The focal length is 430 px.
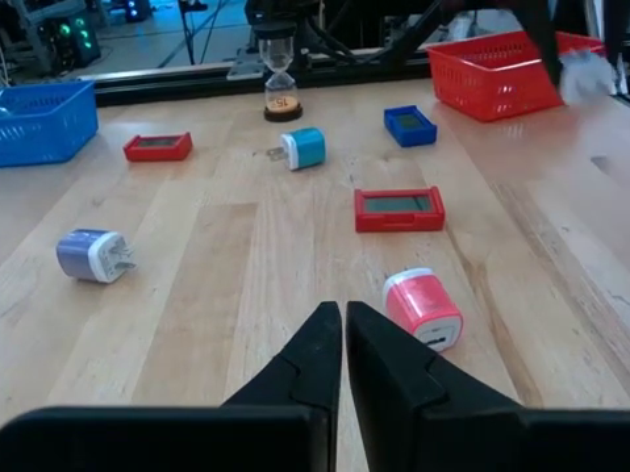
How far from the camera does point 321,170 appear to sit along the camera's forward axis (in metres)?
0.39

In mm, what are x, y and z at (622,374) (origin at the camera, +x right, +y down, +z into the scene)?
(145, 65, 204)

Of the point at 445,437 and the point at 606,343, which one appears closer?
the point at 445,437

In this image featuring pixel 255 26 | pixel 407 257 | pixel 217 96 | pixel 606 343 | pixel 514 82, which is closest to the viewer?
pixel 606 343

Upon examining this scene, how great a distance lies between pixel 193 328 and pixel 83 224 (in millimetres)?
170

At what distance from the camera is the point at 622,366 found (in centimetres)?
20.7

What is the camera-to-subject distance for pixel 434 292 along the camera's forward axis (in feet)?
0.71

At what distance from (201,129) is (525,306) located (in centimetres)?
38.9

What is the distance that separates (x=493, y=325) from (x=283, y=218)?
0.17 m

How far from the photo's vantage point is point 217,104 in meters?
0.55

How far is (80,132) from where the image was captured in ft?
1.54

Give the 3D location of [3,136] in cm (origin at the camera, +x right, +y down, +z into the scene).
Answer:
(-32.0, -10.3, 42.2)

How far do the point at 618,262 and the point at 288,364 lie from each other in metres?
0.27

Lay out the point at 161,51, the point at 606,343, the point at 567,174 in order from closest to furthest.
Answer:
the point at 606,343, the point at 567,174, the point at 161,51

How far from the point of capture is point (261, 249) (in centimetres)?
30.2

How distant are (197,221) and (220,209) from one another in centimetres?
2.1

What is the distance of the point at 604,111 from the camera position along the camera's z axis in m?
0.45

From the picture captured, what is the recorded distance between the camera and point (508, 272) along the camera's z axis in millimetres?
265

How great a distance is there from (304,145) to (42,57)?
13.631 ft

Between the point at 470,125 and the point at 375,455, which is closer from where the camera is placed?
the point at 375,455

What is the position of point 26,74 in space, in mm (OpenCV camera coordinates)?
(-2456, -1379, 3517)

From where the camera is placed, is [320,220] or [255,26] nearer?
[320,220]

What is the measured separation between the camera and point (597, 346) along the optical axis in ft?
0.71
